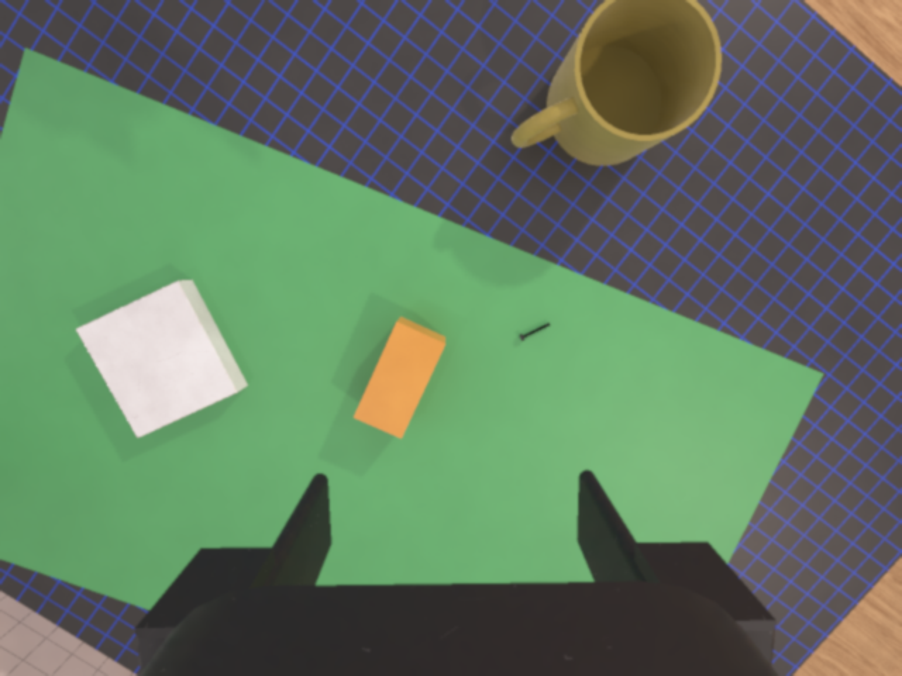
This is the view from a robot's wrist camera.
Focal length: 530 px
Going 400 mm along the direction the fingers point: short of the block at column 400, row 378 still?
no
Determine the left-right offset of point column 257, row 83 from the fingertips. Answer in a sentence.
Seen from the wrist camera, point column 257, row 83 is offset from the fingertips by 135 mm to the left.
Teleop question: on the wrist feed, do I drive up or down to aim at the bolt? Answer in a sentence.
The gripper, to aim squarely at the bolt, must move in the image up.
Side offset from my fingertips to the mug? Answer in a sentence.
Compared with the fingertips, the mug sits off to the side by 123 mm to the right.
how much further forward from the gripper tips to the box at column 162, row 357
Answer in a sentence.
Projected onto the approach axis, the distance from the fingertips to the box at column 162, row 357 comes to 225 mm.
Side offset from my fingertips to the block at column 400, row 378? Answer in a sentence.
The TCP must translate sideways to align with the block at column 400, row 378, by 35 mm to the left.
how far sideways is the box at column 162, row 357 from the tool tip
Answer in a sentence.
Measured left/right from the fingertips, the box at column 162, row 357 sits 202 mm to the left.
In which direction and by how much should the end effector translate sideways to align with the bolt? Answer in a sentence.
Relative to the jaws, the side-to-side position of the bolt is 60 mm to the right.
